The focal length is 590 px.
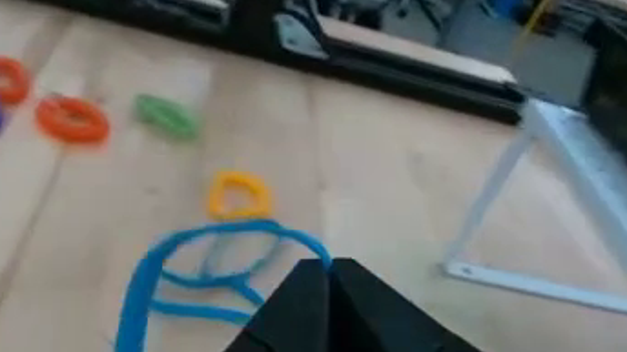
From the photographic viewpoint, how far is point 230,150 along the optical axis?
1.538 feet

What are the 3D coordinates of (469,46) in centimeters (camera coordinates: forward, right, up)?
(354.4, 90.7, 76.0)

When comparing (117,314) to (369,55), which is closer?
(117,314)

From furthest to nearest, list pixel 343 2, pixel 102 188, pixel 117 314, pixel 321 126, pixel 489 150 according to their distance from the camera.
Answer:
pixel 343 2 > pixel 489 150 > pixel 321 126 > pixel 102 188 > pixel 117 314

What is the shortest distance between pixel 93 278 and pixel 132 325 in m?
0.040

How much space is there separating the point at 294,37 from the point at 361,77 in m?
0.085

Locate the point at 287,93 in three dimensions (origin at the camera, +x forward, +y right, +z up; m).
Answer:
(0.580, -0.027, 0.080)

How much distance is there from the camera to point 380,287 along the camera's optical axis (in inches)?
3.60

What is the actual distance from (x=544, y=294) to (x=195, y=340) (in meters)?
0.272

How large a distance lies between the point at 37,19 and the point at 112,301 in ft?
1.133

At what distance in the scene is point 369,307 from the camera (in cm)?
8.3

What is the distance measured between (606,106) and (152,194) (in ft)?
0.934

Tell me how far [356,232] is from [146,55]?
0.271 meters

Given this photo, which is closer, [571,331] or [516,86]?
[571,331]

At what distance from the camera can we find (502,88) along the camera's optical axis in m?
0.724

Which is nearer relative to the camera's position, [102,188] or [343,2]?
[102,188]

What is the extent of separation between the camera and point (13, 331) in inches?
11.02

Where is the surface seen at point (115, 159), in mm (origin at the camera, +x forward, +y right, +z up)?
(412, -142, 12)

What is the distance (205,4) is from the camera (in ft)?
2.087

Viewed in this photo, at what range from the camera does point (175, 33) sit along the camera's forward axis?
59.4 centimetres

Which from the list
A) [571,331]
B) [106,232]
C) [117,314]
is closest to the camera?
[117,314]

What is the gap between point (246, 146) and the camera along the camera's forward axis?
0.482 metres

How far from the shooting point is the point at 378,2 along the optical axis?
2.211 m
